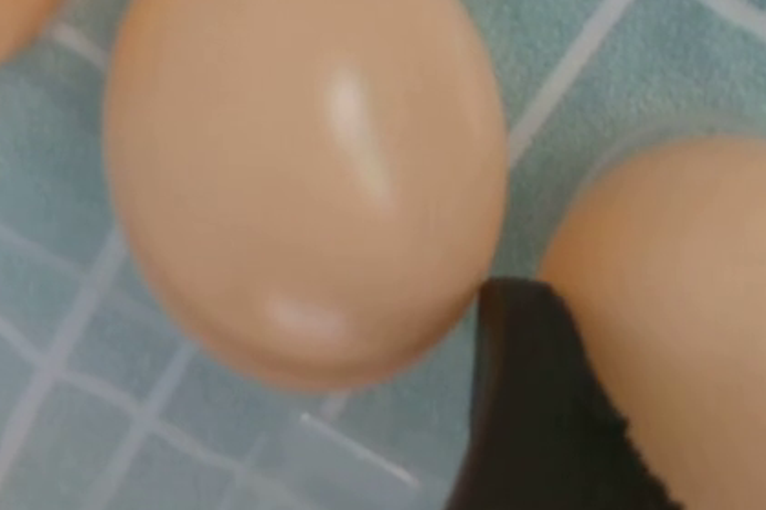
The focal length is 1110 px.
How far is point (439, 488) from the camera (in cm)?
16.2
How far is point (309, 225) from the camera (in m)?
0.109
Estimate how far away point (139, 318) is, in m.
0.165
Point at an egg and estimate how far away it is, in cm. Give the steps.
Position in the image: (304, 138)
Edge pixels: (106, 144), (503, 144)
Span in the image = 503 - 106 = 397 px
Physical span ≈ 4.2 cm
Depth = focal length · physical span / span in the image = 1110 · 4.2 / 397 = 11.7 cm
